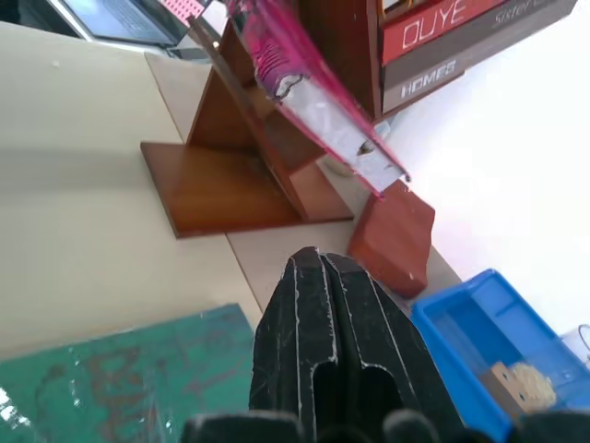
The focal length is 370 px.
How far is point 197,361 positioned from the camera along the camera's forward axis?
0.951 ft

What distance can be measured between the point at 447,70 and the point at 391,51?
97mm

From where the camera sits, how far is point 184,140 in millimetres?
512

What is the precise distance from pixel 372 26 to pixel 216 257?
270 millimetres

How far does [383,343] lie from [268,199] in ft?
1.474

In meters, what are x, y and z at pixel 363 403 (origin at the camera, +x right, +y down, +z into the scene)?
(0.012, 0.030, 0.060)

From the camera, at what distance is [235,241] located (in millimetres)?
434

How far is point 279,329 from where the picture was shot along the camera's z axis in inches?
2.53

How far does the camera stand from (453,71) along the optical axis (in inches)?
14.63

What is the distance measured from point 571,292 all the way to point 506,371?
35.9cm

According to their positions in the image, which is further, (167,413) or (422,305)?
(422,305)

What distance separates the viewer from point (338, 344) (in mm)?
61

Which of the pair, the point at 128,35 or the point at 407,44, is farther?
the point at 128,35

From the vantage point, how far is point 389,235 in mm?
541

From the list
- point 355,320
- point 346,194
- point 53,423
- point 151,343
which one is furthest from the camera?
point 346,194

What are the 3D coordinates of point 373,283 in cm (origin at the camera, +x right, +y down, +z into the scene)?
(1.7, 1.3, 7.5)

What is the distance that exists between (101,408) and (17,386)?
52 mm

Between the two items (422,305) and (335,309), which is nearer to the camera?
(335,309)

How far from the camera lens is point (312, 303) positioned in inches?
2.67

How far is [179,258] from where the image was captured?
1.239 ft

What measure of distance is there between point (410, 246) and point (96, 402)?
44.6cm

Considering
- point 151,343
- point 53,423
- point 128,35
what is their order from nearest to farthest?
1. point 53,423
2. point 151,343
3. point 128,35

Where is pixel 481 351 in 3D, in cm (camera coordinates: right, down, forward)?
(27.4, 18.7, 52.3)
